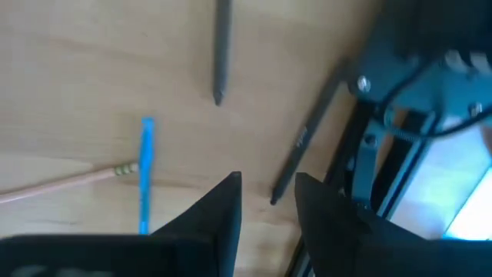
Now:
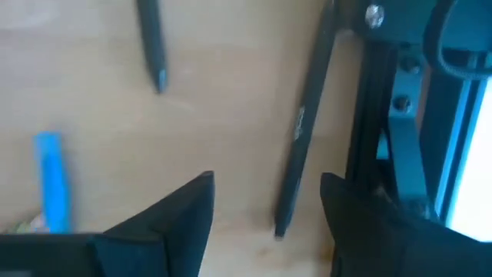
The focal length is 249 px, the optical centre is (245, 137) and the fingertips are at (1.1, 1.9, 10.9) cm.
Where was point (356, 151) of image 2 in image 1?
[334, 163]
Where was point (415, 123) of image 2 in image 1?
[376, 154]
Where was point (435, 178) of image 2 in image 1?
[383, 191]
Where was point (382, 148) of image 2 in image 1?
[350, 164]
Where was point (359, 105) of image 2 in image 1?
[344, 134]
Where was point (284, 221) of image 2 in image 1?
[278, 195]
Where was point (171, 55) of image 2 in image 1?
[229, 81]
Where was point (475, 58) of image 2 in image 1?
[431, 120]
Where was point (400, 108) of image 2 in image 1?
[368, 143]
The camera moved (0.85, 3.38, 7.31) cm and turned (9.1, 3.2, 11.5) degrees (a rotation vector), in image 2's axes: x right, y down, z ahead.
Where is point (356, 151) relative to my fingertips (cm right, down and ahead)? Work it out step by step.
Same point in image 1: (334, 163)
Lens distortion: small
With the camera's turn undone = (334, 163) rotated by (-9.1, -3.2, -11.5) degrees = (328, 186)
Disparity in y = 186 - 151 = 35 px
Pixels from centre = 186 - 137 = 49 px
Depth = (focal length * move down - pixels from centre * move ahead) / disparity = (249 * 3.38 - 49 * 7.31) / 35 = (841.62 - 358.19) / 35 = 483.43 / 35 = 13.8 cm
Right of the camera = (x - centre x) * depth / focal length = (356 - 245) * 13.8 / 249 = 6.2 cm
Down from the camera = (y - centre y) * depth / focal length = (151 - 137) * 13.8 / 249 = 0.8 cm
Offset = (right, down, depth) - fingertips = (6.2, 0.8, 13.8) - (1.1, 1.9, 10.9) = (5.1, -1.1, 2.9) cm
Between the fingers? no
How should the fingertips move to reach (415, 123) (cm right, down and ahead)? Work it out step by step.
Same point in image 1: (376, 154)
Lens distortion: small
With the camera's turn undone = (376, 154) rotated by (-9.1, -3.2, -11.5) degrees = (365, 168)
Disparity in x = 365 - 415 = -50 px
Pixels from centre = 365 - 245 = 120 px
Depth = (focal length * move right - pixels from centre * move ahead) / disparity = (249 * 0.85 - 120 * 7.31) / (-50) = (211.65 - 877.2) / (-50) = -665.55 / (-50) = 13.3 cm
Right of the camera = (x - centre x) * depth / focal length = (415 - 245) * 13.3 / 249 = 9.1 cm
Down from the camera = (y - centre y) * depth / focal length = (123 - 137) * 13.3 / 249 = -0.7 cm
Offset = (right, down, depth) - fingertips = (9.1, -0.7, 13.3) - (1.1, 1.9, 10.9) = (8.0, -2.6, 2.4) cm
Between the fingers? no
